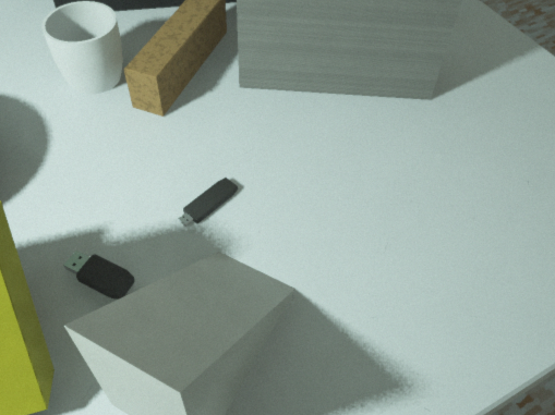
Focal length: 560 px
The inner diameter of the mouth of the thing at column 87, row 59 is 49 millimetres.
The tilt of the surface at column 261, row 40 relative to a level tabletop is 90°.
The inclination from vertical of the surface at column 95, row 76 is 8°.
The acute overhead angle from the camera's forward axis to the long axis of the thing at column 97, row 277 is 65°.
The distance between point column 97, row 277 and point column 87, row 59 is 169 millimetres.
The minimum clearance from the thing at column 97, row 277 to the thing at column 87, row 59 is 145 millimetres.
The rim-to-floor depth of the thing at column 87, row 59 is 50 millimetres.
